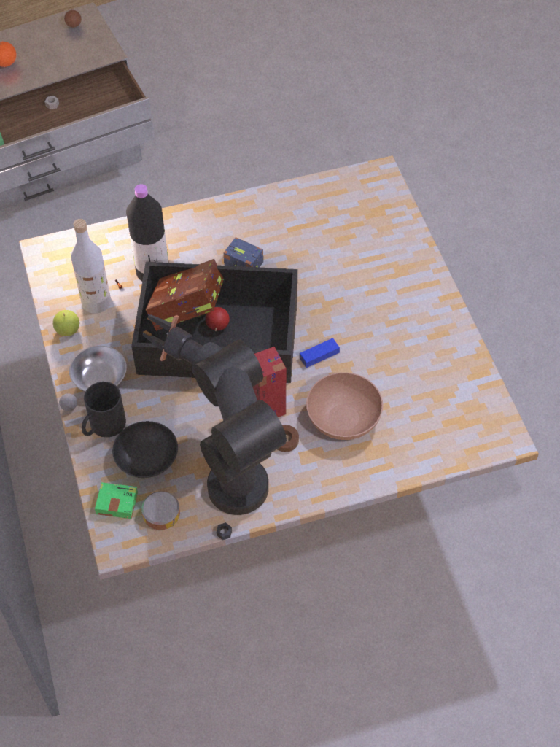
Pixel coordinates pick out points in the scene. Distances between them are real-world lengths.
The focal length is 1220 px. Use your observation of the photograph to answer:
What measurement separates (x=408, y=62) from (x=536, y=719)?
2563 mm

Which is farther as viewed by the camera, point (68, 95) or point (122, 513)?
point (68, 95)

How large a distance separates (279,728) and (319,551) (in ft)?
1.737

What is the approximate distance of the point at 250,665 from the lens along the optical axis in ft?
10.972

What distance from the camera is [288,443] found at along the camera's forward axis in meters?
2.871

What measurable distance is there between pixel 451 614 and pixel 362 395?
32.91 inches

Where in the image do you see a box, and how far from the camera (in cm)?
(186, 293), 288.1 cm

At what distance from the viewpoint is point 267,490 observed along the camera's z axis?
9.188 feet

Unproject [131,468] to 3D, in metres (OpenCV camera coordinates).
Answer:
(-0.345, 0.221, 2.848)

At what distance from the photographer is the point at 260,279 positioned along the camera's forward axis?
3060 mm

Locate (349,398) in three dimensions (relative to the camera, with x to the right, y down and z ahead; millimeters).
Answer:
(168, 61, 2953)

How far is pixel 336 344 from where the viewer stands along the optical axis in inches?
119.03

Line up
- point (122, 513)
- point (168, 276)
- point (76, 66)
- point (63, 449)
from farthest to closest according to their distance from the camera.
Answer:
point (76, 66) > point (63, 449) > point (168, 276) > point (122, 513)

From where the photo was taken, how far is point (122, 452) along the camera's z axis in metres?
2.866

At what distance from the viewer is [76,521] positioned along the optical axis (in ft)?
11.796

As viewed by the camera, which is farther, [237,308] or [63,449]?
[63,449]

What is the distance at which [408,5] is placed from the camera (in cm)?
488.0

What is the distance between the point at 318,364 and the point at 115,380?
0.498 m
